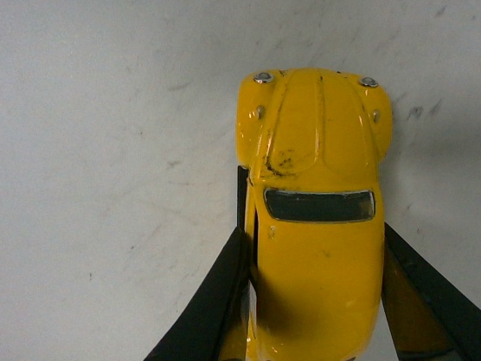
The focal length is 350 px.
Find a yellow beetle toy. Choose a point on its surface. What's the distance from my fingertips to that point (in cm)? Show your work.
Where the fingertips would meet: at (295, 234), depth ≈ 10.0 cm
Yellow beetle toy: at (313, 206), depth ≈ 8.6 cm
Ahead = object depth − fingertip depth = 8.6 − 10.0 = -1.4 cm
Right of the fingertips ≈ 0.3 cm
Down from the fingertips ≈ -1.0 cm
Distance = √(ahead² + right² + down²) = √((-1.4)² + 0.3² + (-1.0)²) = 1.7 cm
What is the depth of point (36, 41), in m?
0.111
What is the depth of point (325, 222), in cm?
8.4
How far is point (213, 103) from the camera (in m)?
0.117
